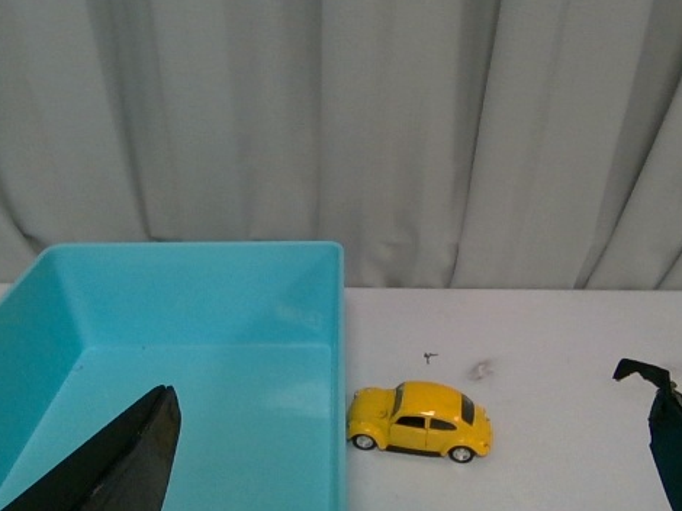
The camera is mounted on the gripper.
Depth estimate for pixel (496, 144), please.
49.8 cm.
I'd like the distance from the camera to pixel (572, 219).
Depth: 54.6 cm.
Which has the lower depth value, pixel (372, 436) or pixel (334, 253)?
Pixel (372, 436), I think.
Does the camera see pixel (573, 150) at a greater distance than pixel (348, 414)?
yes
